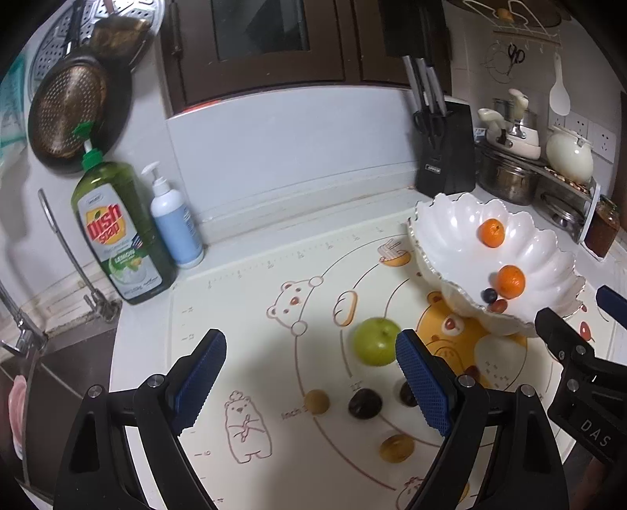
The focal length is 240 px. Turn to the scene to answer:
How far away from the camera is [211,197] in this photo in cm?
40.0

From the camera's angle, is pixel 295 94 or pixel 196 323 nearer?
pixel 196 323

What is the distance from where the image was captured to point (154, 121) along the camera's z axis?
0.277 meters

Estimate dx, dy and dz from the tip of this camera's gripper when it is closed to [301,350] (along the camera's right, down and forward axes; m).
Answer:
(-0.010, 0.055, 0.116)

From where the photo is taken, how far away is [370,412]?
6.75 inches

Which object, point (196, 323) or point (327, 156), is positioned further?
point (327, 156)

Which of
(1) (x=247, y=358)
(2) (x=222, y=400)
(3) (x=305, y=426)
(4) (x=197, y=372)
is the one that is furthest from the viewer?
(1) (x=247, y=358)

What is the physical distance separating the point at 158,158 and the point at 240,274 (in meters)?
0.248

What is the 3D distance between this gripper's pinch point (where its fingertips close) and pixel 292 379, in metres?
0.121

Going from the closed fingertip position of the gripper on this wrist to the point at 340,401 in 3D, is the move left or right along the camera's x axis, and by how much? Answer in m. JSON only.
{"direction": "right", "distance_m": 0.028}

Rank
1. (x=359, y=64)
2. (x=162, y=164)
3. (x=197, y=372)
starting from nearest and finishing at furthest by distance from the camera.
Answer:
1. (x=197, y=372)
2. (x=162, y=164)
3. (x=359, y=64)

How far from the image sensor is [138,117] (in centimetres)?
25.8

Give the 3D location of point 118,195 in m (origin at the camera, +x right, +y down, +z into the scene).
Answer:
(-0.256, -0.094, 0.236)

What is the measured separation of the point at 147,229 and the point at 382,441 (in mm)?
387

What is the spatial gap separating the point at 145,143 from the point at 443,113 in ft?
1.805

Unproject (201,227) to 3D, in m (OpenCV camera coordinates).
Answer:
(-0.204, -0.073, 0.412)

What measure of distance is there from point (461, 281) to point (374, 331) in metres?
0.174

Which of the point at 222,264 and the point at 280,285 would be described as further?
the point at 222,264

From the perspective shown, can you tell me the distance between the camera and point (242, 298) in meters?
0.317

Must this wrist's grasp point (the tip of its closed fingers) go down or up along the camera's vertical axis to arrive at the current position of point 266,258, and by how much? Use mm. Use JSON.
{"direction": "up", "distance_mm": 48}

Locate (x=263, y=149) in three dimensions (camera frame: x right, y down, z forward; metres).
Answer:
(-0.084, -0.210, 0.392)

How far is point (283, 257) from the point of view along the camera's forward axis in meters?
0.376

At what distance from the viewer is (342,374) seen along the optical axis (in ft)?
0.719

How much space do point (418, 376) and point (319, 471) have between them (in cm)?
14.7

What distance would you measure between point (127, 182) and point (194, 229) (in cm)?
14.5

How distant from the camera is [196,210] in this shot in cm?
40.2

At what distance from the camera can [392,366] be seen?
0.219 meters
